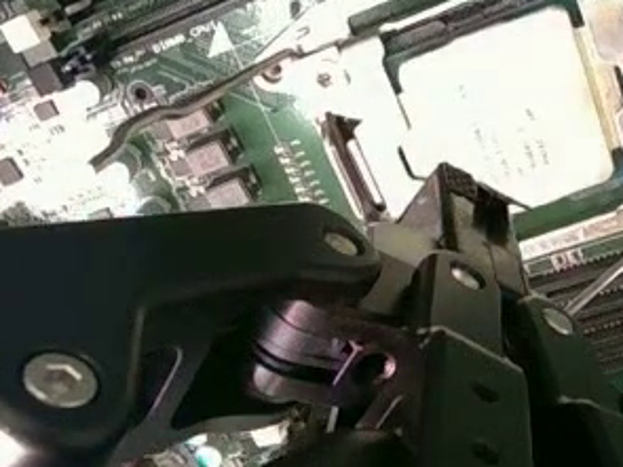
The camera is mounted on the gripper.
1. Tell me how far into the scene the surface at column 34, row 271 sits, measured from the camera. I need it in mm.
Close to 87 mm.
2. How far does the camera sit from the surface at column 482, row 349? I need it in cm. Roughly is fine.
I'd say 10 cm.
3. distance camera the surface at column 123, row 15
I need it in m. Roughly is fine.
The depth is 0.19 m.
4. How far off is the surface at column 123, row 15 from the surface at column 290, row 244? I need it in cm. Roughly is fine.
approx 10 cm
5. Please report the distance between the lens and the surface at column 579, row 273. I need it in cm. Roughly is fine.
Around 20 cm.
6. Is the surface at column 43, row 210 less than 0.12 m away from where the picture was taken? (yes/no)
no
